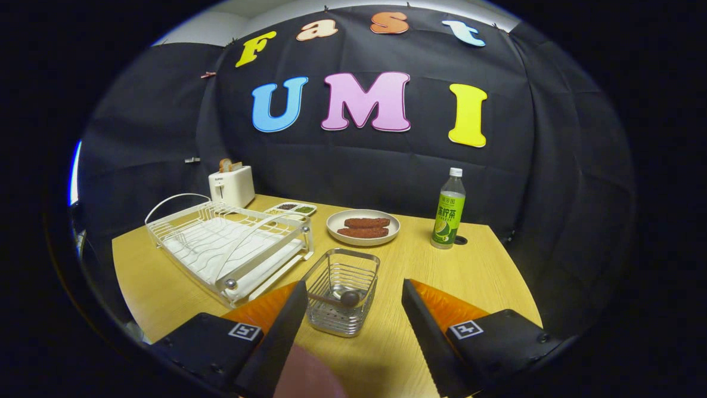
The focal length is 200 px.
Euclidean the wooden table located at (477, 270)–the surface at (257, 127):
1012 millimeters
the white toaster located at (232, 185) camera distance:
575 millimeters
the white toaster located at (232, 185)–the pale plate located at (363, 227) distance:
467 millimeters
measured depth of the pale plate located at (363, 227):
508 millimeters
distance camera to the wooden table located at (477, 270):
316 millimeters
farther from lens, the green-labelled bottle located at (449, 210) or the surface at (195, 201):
the surface at (195, 201)
